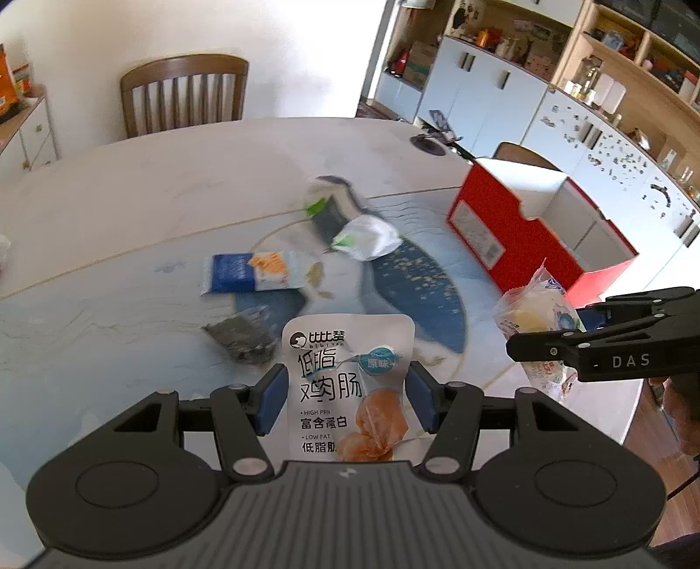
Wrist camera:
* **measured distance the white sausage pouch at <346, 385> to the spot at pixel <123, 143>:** 22.6 inches
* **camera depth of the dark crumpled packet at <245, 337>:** 9.8 inches
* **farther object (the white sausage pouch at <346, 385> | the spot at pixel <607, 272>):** The spot at pixel <607, 272>
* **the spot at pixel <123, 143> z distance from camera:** 17.1 inches
